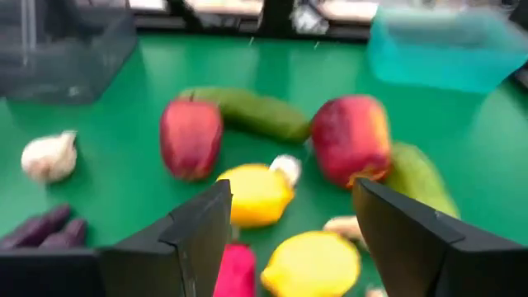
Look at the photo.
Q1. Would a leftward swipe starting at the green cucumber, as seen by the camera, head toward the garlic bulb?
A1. yes

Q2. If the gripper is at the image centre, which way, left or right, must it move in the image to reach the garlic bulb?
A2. left

